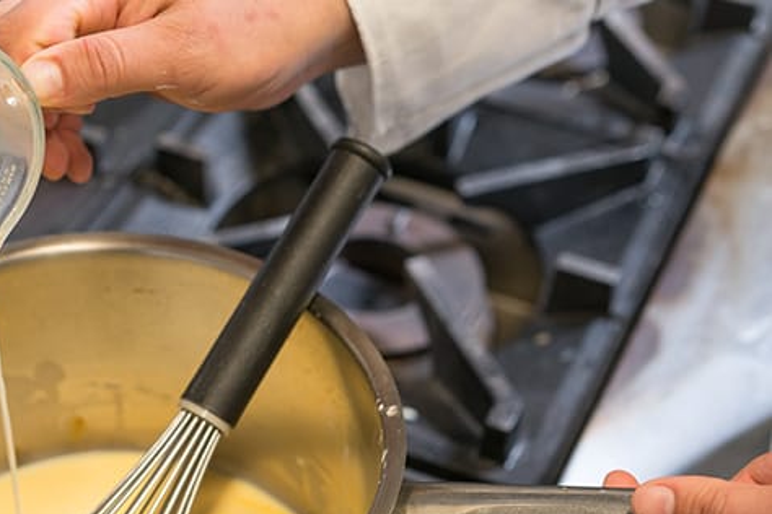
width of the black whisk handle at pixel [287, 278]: 2.1 cm.
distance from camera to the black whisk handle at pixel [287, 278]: 70.7 cm.
